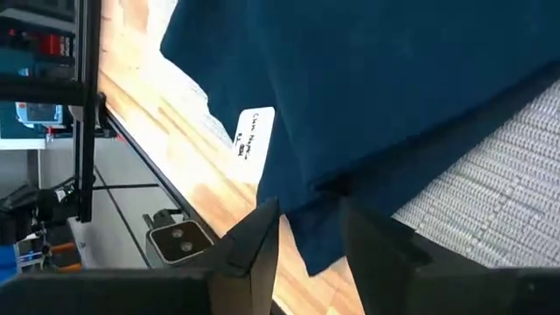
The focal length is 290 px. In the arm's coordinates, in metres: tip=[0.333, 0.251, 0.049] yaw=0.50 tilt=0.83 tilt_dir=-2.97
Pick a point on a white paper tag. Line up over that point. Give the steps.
White paper tag: pixel (252, 141)
Going straight down, the gripper lands at: (379, 186)
Error right in the image ≈ -0.101 m
Error up in the image ≈ 0.020 m
Image right, in the arm's axes = (cos(yaw), sin(yaw)) = (cos(0.50), sin(0.50)) = (0.878, 0.479)
Image up, in the arm's axes = (-sin(yaw), cos(yaw)) = (-0.479, 0.878)
Move = error right × image right + error up × image up = -0.101 × (0.878, 0.479) + 0.020 × (-0.479, 0.878) = (-0.098, -0.031) m
Target = tip + move = (0.333, 0.251) + (-0.098, -0.031) = (0.235, 0.220) m
Distance to move = √((-0.098)² + (-0.031)²) = 0.103 m
Lined up before moving (within 0.02 m)? 0.103 ≥ 0.02, so no
